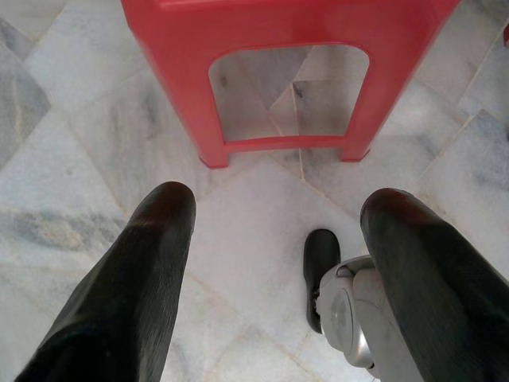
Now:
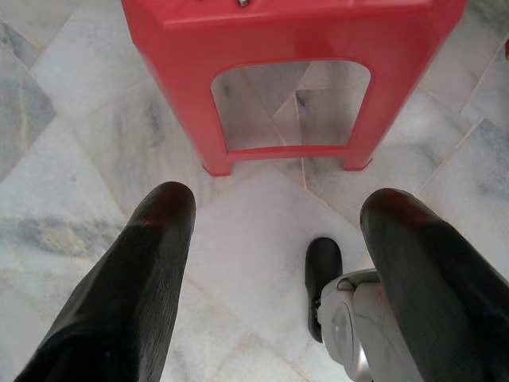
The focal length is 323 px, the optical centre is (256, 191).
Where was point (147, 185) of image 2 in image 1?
[144, 178]
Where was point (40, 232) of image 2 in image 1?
[37, 227]
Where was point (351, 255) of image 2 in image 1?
[350, 245]
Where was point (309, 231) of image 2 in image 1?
[307, 223]
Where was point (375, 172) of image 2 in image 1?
[373, 163]
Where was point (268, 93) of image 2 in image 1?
[265, 84]
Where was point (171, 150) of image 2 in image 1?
[168, 143]
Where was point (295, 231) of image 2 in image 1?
[293, 222]
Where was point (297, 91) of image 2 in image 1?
[294, 83]
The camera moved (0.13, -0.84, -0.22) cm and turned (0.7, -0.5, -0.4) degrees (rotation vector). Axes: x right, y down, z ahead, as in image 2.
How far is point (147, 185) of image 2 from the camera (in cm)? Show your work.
Same point in image 1: (144, 178)
Lens distortion: small
Corrected for the turn = (144, 178) rotated by (-0.7, 0.5, 0.4) degrees = (147, 181)
Parallax in y = 181 − 185 = -4 px, too small to triangulate
Estimated depth ≈ 68.8 cm
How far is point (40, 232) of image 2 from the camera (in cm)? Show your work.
Same point in image 1: (37, 227)
Lens distortion: small
Corrected for the turn = (37, 227) rotated by (-0.7, 0.5, 0.4) degrees = (41, 229)
Parallax in y = 229 − 232 = -3 px, too small to triangulate
Estimated depth ≈ 70.0 cm
